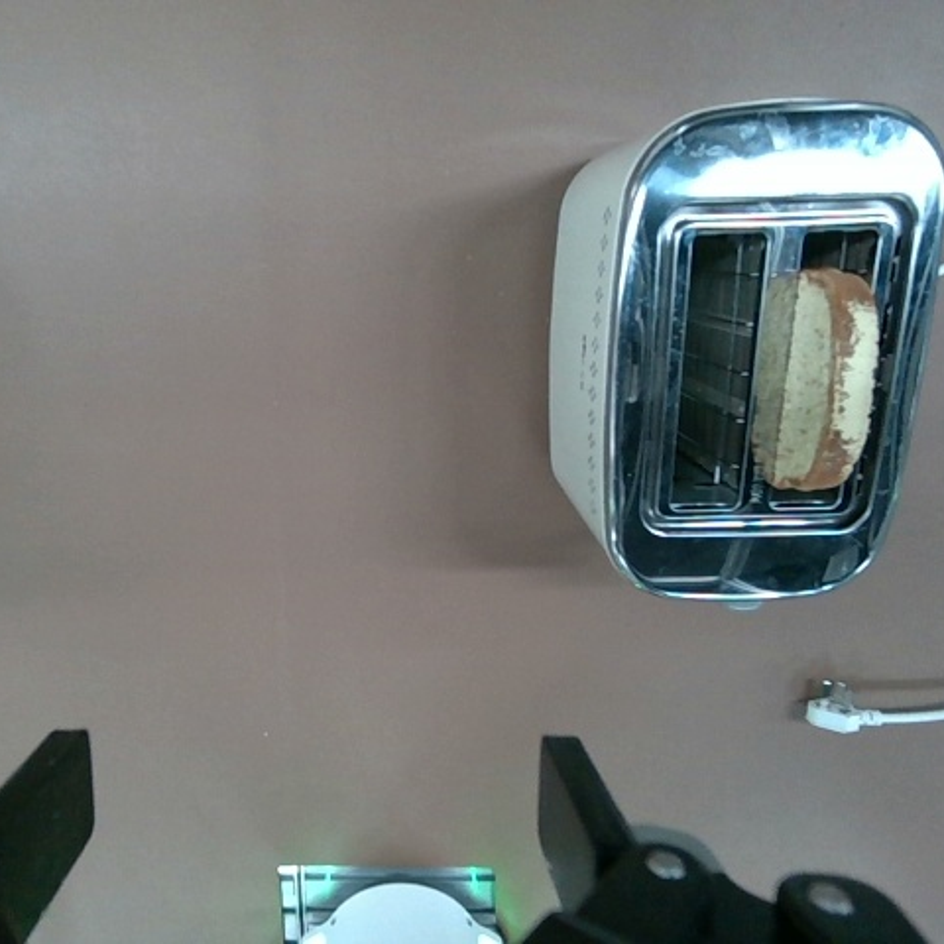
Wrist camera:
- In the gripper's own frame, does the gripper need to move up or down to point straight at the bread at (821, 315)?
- up
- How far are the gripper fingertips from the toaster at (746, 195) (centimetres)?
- 32.2 centimetres
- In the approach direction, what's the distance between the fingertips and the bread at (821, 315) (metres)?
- 0.187 metres
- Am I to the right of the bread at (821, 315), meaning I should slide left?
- no
